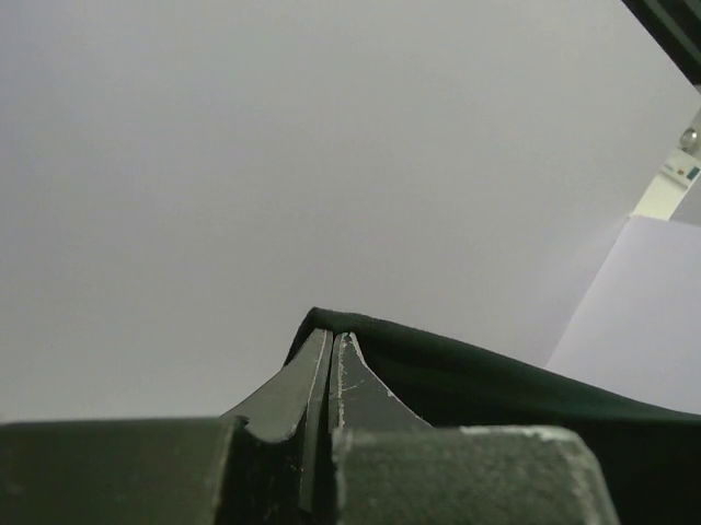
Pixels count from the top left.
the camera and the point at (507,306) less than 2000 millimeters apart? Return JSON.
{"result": true}

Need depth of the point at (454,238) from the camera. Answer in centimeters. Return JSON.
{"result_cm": 77.2}

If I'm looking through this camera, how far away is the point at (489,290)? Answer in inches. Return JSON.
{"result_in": 33.7}

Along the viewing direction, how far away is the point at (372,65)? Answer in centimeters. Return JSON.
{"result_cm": 60.5}

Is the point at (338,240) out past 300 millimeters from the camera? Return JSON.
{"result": true}

